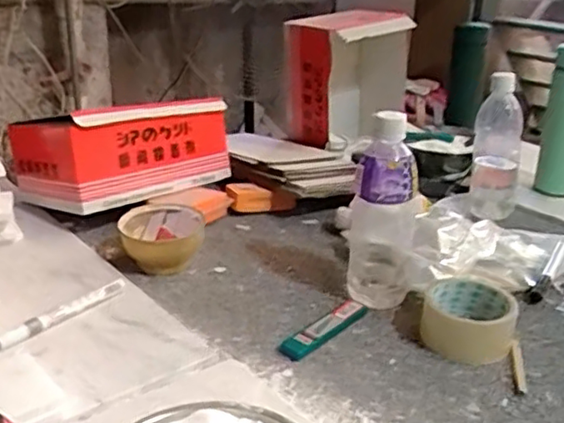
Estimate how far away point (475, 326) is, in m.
0.62
